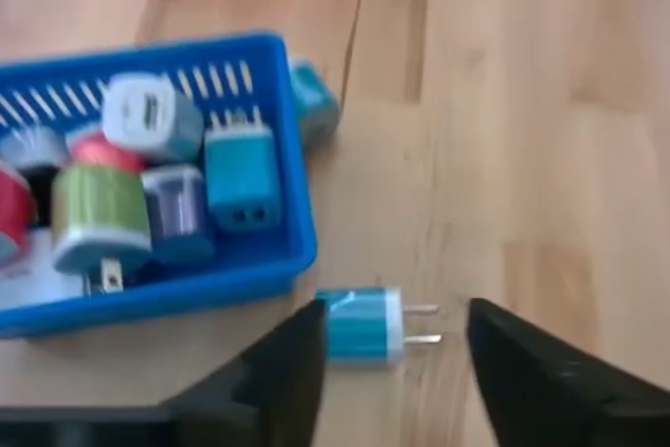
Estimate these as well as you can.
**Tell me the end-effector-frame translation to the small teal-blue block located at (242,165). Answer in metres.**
Left by 0.064 m, up by 0.022 m and forward by 0.094 m

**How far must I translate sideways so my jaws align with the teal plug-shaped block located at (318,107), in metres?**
Left by 0.032 m

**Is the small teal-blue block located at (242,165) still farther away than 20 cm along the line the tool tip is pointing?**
No

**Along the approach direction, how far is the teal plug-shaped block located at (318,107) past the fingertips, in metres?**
0.125 m

